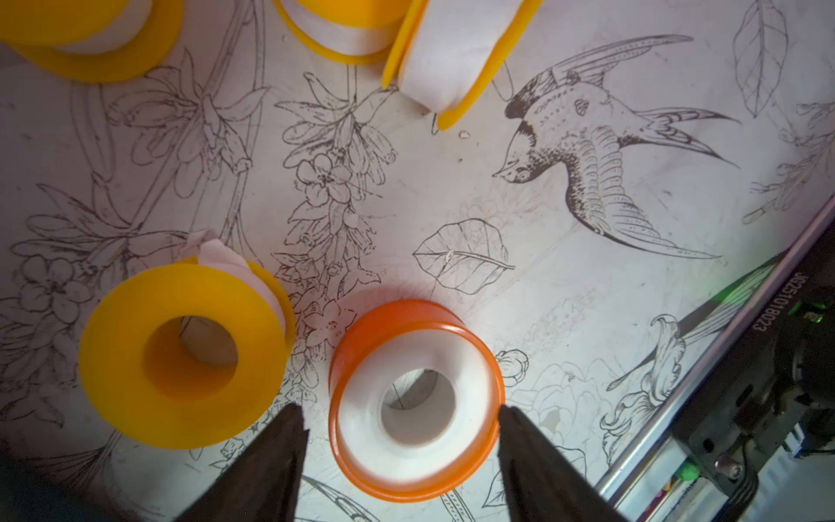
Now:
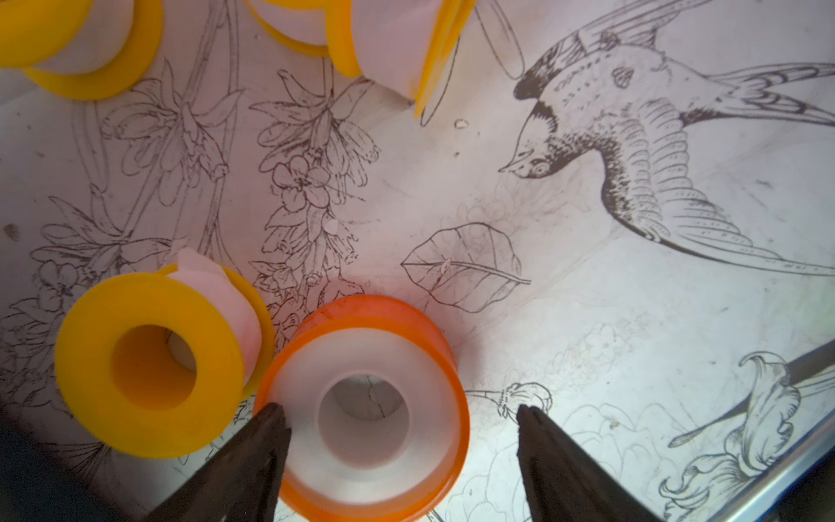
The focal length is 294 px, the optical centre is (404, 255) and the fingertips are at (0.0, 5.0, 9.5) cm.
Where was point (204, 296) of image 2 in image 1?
[246, 286]
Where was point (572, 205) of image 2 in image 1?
[545, 206]
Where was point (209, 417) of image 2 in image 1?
[248, 402]
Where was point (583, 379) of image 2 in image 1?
[551, 344]
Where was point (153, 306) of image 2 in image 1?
[194, 298]
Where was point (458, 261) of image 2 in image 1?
[460, 251]
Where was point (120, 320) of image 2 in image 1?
[155, 313]
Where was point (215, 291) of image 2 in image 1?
[251, 280]
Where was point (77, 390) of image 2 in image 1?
[104, 389]
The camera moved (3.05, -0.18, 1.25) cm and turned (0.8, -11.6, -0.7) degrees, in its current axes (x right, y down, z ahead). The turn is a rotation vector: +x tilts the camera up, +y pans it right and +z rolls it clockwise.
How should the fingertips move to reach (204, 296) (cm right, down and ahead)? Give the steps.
Match in image 1: (246, 286)
Lens distortion: small
Without the rotation = (246, 286) rotated by (-0.8, 11.6, 0.7) degrees = (316, 286)
Disparity in x = 316 - 204 = 112 px
Pixels from centre = 316 - 404 = -88 px
Depth = (focal length * move right - pixels from centre * move ahead) / disparity = (294 * 3.05 - (-88) * 1.25) / 112 = (896.7 - (-110)) / 112 = 1006.7 / 112 = 9.0 cm
Right of the camera = (x - centre x) * depth / focal length = (204 - 404) * 9.0 / 294 = -6.1 cm
Down from the camera = (y - centre y) * depth / focal length = (296 - 255) * 9.0 / 294 = 1.3 cm
From the fingertips = (right, down, depth) - fingertips = (-6.1, 1.3, 9.0) - (0.0, 5.0, 9.5) = (-6.1, -3.7, -0.5) cm
Is that point where the fingertips would close? no
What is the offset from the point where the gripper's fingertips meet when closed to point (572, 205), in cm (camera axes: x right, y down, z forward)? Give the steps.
Match in image 1: (545, 206)
Lens distortion: small
Without the rotation = (545, 206) rotated by (-0.8, 11.6, 0.7) degrees = (628, 206)
Disparity in x = 628 - 572 = 56 px
Pixels from centre = 628 - 404 = 224 px
Depth = (focal length * move right - pixels from centre * move ahead) / disparity = (294 * 3.05 - 224 * 1.25) / 56 = (896.7 - 280) / 56 = 616.7 / 56 = 11.0 cm
Right of the camera = (x - centre x) * depth / focal length = (572 - 404) * 11.0 / 294 = 6.3 cm
Down from the camera = (y - centre y) * depth / focal length = (205 - 255) * 11.0 / 294 = -1.9 cm
From the fingertips = (right, down, depth) - fingertips = (6.3, -1.9, 11.0) - (0.0, 5.0, 9.5) = (6.3, -6.9, 1.5) cm
Is that point where the fingertips would close? no
